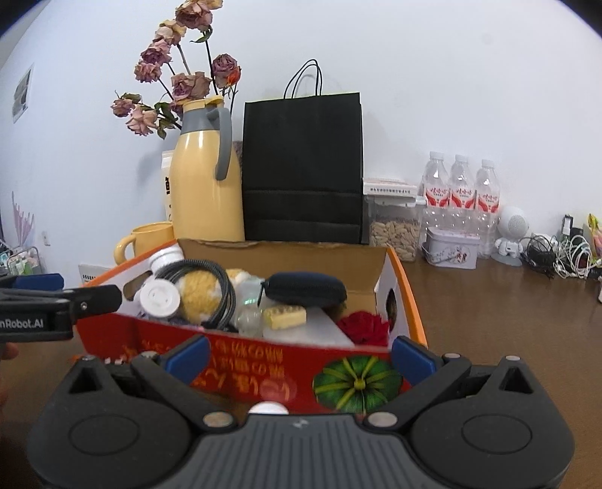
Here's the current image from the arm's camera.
Input: What is the depth separation between the dark pouch seen at [306, 287] and the surface at [254, 282], the farther of the two, in centimeters? Format: JSON
Output: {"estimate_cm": 5.1}
Input: Which sits in front relative to the camera, the surface at [125, 350] or the surface at [359, 202]? Format: JSON
Output: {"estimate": "surface at [125, 350]"}
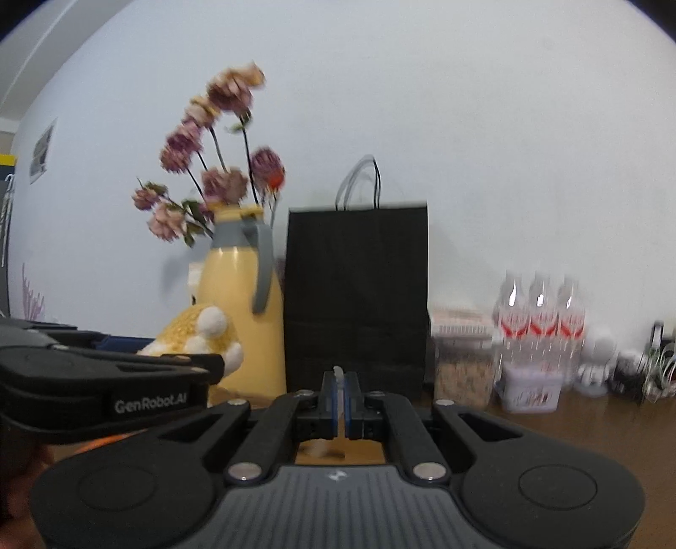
Input: Which sits in front relative to the camera, the surface at [510, 60] or the brown table seen at [592, 427]? Format: JSON
Output: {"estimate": "brown table seen at [592, 427]"}
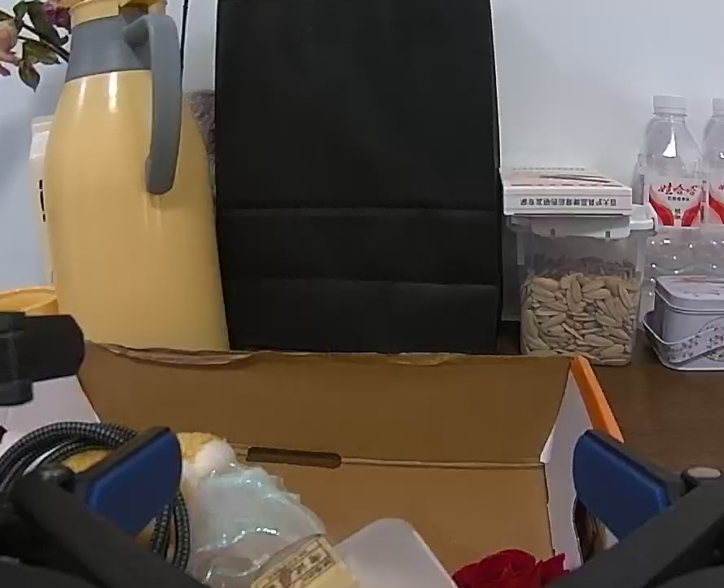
Input: Which sits in front relative to the camera, the small gold-labelled pack seen at [297, 575] or the box seen at [330, 396]? Format: JSON
Output: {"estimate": "small gold-labelled pack"}
